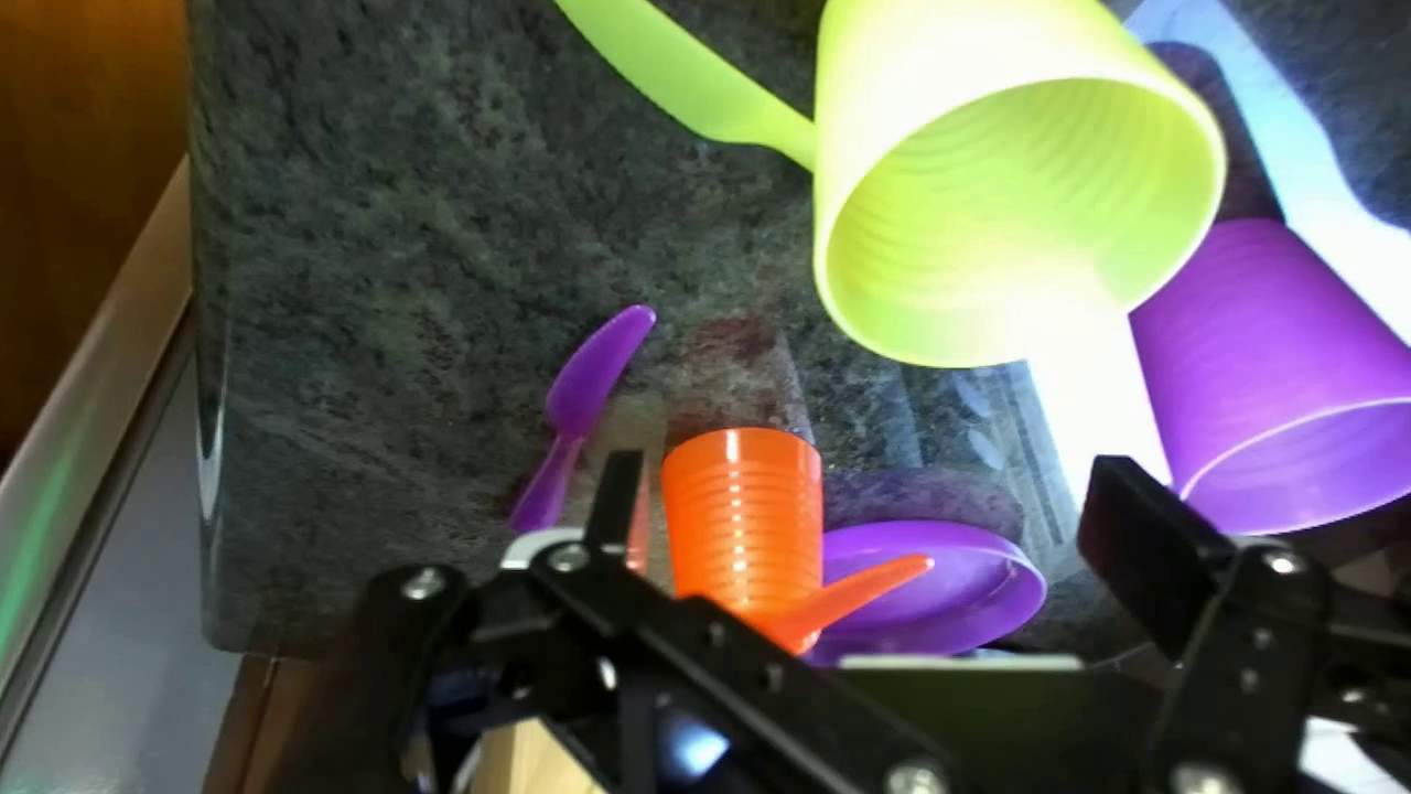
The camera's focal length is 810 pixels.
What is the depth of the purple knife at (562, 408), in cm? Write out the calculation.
Real size ≈ 2.2 cm
Edge pixels: (545, 400), (593, 424)
Apparent size = sqrt((593 - 545)^2 + (424 - 400)^2) = 54 px
Distance from the camera = focal length * real size / apparent size = 810 * 2.2 / 54 = 33.0 cm
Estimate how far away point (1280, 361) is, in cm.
22.5
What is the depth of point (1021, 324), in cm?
19.1
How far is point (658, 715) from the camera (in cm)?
9.6
